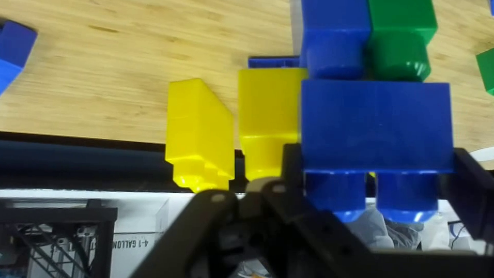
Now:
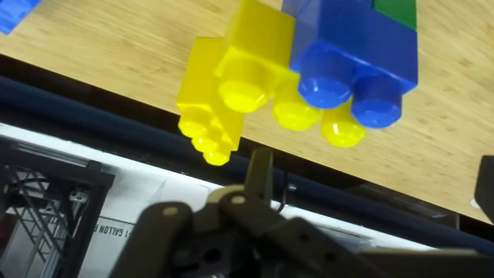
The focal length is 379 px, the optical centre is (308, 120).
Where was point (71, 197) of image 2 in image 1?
[79, 234]
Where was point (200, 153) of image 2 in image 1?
hidden
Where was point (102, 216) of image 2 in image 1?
[116, 234]
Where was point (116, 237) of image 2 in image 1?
[130, 249]
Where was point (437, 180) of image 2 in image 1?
hidden
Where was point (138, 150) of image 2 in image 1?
[134, 181]
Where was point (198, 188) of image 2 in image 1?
hidden
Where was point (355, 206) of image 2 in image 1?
hidden
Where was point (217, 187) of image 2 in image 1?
hidden
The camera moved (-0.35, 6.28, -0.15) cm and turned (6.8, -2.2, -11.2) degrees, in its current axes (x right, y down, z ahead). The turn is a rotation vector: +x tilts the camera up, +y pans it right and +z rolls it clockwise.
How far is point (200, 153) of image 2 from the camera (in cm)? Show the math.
In image 1: hidden, so can't triangulate
Estimated depth ≈ 61.4 cm
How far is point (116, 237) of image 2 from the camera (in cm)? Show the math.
In image 1: (130, 249)
Lens distortion: small
Corrected for the turn = (130, 249) rotated by (-6.8, 2.2, 11.2) degrees = (114, 261)
Disparity in y = 261 - 237 = 24 px
Pixels from centre = 261 - 120 = 141 px
Depth = (focal length × move down - pixels from centre × move ahead) / disparity = (379 × 6.28 - 141 × (-0.15)) / 24 = (2380.12 - (-21.15)) / 24 = 2401.27 / 24 = 100.1 cm
